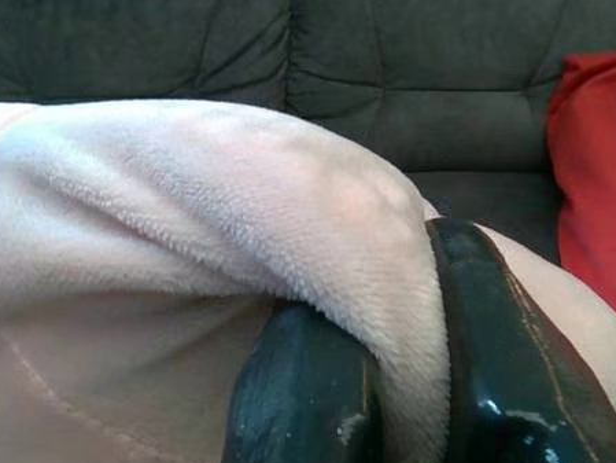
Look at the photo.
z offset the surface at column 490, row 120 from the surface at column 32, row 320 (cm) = 78
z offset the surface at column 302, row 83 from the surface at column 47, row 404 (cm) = 76
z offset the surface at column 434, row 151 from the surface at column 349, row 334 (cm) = 82
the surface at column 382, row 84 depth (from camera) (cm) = 85
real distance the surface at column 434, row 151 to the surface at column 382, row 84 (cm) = 13
